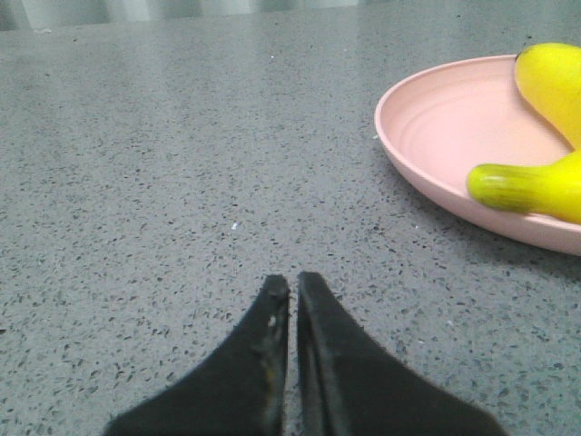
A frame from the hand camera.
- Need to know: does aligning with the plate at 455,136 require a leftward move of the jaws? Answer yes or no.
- No.
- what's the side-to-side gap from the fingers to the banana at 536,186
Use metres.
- Right: 0.089 metres.
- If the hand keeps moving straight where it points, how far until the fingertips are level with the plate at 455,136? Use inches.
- About 6.8 inches.
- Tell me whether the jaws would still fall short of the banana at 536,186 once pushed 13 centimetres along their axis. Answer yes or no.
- No.
